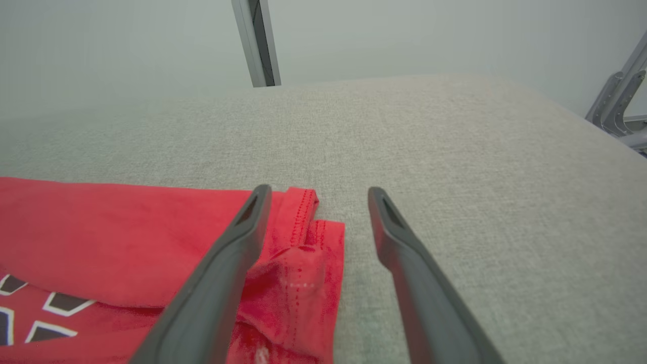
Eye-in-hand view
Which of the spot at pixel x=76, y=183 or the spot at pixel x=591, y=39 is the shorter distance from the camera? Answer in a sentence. Weighing the spot at pixel x=76, y=183 against the spot at pixel x=591, y=39 for camera distance, the nearer is the spot at pixel x=76, y=183.
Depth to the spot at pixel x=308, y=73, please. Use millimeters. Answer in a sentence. The camera sees the spot at pixel x=308, y=73 at a depth of 642mm.
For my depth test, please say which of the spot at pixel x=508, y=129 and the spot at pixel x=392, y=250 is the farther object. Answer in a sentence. Between the spot at pixel x=508, y=129 and the spot at pixel x=392, y=250, the one lying at greater depth is the spot at pixel x=508, y=129.
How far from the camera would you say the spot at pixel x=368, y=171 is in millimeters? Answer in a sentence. The spot at pixel x=368, y=171 is at a depth of 195mm.
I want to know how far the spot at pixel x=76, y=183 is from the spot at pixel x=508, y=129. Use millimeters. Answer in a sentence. The distance separating the spot at pixel x=76, y=183 and the spot at pixel x=508, y=129 is roughly 395mm.
